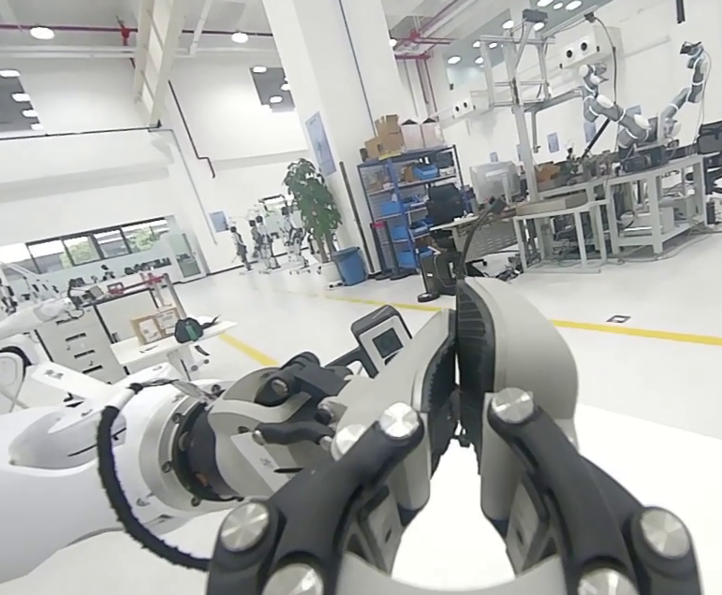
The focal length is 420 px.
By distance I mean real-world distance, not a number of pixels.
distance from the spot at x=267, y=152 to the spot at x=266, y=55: 1.56 m
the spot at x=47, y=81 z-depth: 7.44 m
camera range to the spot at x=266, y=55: 7.63 m
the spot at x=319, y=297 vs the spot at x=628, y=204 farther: the spot at x=319, y=297
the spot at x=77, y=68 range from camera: 7.54 m
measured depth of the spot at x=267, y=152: 7.84 m
